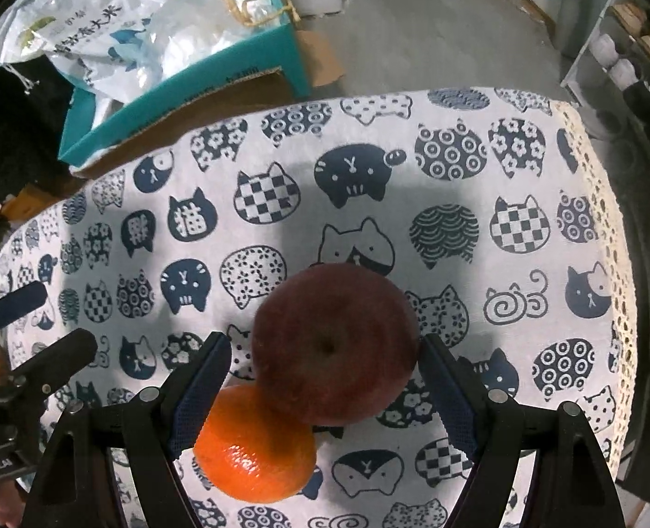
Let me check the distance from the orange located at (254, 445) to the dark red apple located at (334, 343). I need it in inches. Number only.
2.4
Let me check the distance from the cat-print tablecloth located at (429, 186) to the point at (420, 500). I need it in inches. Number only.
7.4
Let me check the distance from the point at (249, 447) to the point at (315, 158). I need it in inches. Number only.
5.7
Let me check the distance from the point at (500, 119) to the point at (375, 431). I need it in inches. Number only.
7.7
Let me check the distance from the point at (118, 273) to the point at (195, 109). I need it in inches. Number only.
8.5
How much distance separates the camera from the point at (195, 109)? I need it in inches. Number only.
10.9
